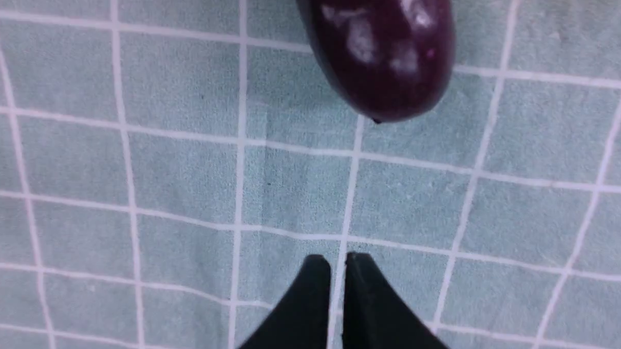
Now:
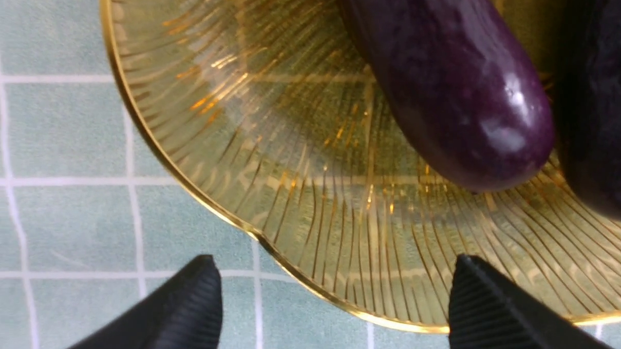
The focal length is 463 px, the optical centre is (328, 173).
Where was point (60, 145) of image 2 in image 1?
out of view
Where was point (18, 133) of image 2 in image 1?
out of view
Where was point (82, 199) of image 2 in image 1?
out of view
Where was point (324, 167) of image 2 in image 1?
out of view
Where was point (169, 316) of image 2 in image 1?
on the gripper
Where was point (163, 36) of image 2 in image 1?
out of view
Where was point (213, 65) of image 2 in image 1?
out of view
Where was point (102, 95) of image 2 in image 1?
out of view
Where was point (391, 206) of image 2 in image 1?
out of view
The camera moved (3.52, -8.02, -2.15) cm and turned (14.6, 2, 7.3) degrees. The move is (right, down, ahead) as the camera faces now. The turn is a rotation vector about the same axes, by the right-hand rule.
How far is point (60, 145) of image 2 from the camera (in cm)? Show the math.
Match in image 1: out of view, so can't triangulate
Estimated depth ≈ 18.2 cm
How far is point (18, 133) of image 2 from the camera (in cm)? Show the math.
Match in image 1: out of view, so can't triangulate
Estimated depth ≈ 18.1 cm
